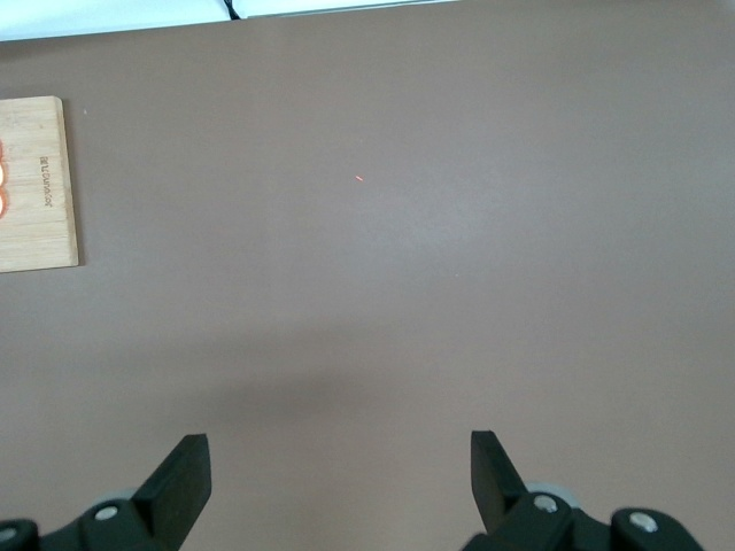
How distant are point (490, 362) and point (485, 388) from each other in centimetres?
3.9

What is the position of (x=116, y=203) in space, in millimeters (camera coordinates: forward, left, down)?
(637, 366, -106)

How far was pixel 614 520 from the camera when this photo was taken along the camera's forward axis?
98 mm

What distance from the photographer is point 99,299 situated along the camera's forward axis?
64.1 centimetres

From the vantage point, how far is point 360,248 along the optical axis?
63.6 centimetres

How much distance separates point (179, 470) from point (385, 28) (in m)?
0.653

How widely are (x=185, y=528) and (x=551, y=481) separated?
0.645 metres

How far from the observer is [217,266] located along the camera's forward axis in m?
0.639

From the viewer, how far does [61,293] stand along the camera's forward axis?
25.21 inches

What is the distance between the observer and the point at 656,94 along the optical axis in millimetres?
627

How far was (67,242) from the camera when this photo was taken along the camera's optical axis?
62.3 centimetres

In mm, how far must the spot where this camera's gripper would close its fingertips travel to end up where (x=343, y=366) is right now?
483

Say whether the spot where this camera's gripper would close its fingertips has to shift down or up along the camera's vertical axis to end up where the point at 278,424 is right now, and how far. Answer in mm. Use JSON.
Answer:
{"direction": "down", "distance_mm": 154}

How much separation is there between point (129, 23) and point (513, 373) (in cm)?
73.9

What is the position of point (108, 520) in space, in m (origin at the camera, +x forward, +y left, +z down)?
(0.100, 0.060, 0.056)

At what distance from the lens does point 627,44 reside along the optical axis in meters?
0.626

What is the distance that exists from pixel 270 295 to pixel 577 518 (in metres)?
0.572

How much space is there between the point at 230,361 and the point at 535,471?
1.548ft

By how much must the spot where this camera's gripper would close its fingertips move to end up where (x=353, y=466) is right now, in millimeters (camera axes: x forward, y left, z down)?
(481, 14, 216)

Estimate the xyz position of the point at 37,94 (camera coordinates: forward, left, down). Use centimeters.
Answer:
(63.4, 47.9, -26.3)

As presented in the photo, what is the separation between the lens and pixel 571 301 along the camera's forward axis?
63.6cm

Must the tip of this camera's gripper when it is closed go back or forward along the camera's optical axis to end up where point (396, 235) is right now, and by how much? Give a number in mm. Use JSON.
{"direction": "forward", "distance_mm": 472}
